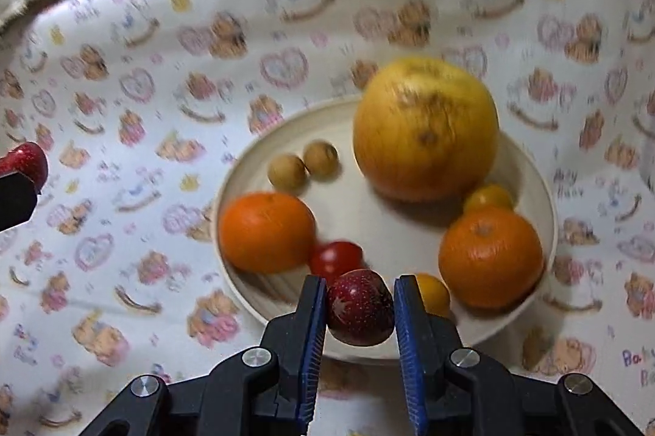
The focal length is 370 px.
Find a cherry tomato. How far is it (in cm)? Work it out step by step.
Location: (334, 260)
Opposite edges: (311, 270), (360, 248)
Size in the image = sqrt((360 - 311)^2 + (270 - 248)^2) = 54 px
Actual size ≈ 2.7 cm
Distance = focal length * actual size / size in the image = 370 * 2.7 / 54 = 18.5 cm
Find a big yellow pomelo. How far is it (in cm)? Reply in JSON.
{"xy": [426, 130], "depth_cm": 18.0}
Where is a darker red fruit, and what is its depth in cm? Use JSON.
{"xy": [361, 307], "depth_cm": 11.2}
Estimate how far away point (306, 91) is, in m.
0.276
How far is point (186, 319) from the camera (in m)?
0.181
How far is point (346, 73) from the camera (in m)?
0.265
